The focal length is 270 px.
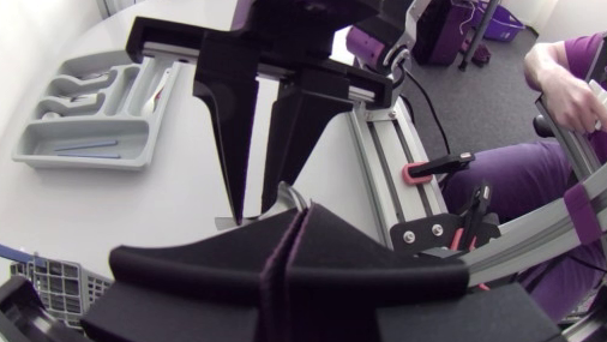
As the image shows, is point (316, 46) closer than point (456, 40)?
Yes

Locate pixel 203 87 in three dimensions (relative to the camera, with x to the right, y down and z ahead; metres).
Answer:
(-0.048, -0.039, 0.118)

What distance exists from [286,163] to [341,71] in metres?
0.060

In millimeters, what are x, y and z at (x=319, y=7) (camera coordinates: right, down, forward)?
(6, -69, 100)

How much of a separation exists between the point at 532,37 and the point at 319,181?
3.663 meters

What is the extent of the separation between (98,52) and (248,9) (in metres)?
0.566

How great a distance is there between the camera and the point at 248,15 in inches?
4.50

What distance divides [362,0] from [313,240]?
3.39 inches

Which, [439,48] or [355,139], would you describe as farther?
[439,48]

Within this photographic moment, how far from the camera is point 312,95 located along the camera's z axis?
13.2cm

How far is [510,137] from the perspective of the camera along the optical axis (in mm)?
1358

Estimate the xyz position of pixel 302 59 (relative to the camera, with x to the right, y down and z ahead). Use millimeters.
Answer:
(-1, -58, 133)

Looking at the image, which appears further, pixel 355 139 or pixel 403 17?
pixel 355 139

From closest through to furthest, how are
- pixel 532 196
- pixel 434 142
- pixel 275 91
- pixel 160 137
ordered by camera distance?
1. pixel 160 137
2. pixel 275 91
3. pixel 532 196
4. pixel 434 142

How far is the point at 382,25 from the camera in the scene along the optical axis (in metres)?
0.281

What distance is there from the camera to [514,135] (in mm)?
1371

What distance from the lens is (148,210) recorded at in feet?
1.116

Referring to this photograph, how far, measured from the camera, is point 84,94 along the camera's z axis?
0.436 metres

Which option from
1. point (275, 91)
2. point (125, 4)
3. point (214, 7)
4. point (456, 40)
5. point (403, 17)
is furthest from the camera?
point (456, 40)

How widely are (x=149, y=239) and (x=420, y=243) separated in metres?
0.344

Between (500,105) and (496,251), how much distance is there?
188.7cm

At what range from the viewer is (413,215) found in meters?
0.313

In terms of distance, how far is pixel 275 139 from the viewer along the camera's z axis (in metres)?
0.143
